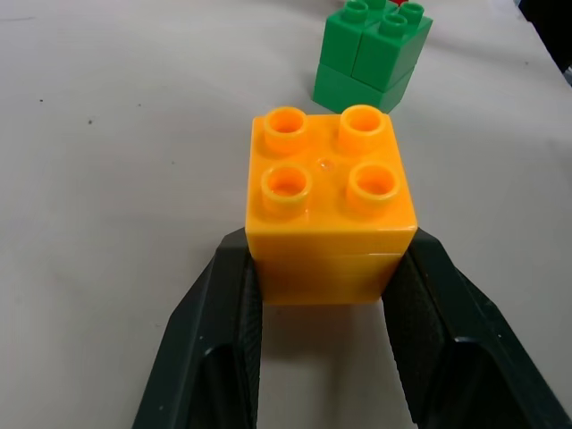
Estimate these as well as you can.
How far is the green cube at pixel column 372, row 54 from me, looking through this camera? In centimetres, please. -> 12.7 centimetres
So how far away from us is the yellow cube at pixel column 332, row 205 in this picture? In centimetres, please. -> 7.1 centimetres
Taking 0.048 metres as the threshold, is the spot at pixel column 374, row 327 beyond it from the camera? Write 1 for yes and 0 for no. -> 1
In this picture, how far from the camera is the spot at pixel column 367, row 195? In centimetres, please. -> 6.7 centimetres
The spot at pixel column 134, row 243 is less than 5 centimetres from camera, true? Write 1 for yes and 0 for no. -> 0
